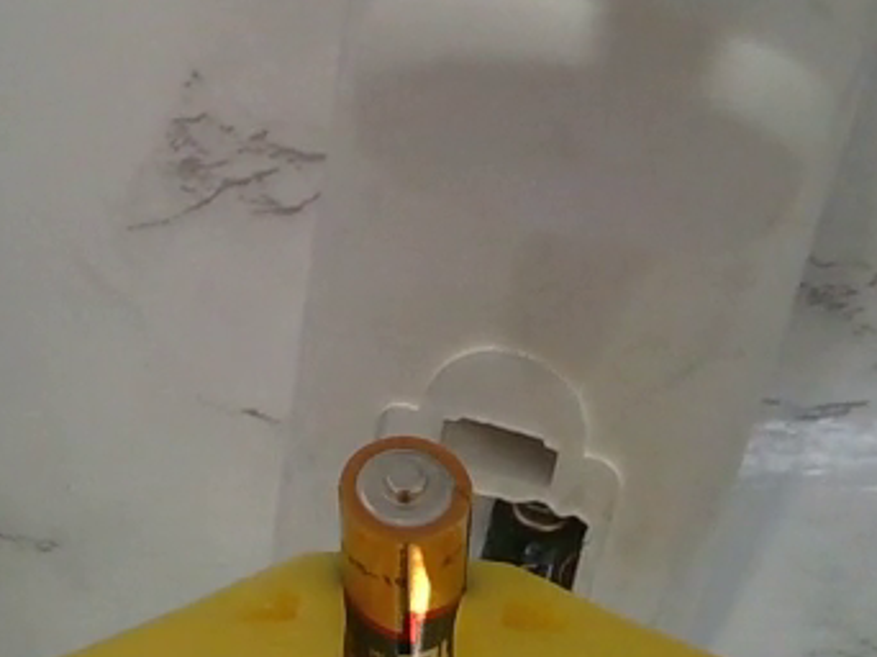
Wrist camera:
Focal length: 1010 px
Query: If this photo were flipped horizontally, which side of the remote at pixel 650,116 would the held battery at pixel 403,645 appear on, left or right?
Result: right
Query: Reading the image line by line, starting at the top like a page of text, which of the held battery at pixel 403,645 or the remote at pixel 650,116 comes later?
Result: the held battery
